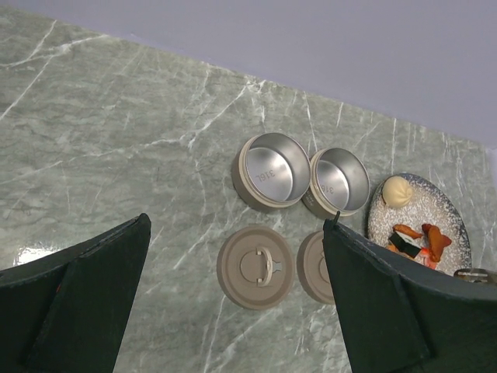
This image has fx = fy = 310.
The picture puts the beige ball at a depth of 0.547 m.
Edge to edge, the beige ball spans 0.054 m.
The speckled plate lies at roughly 0.628 m from the camera.
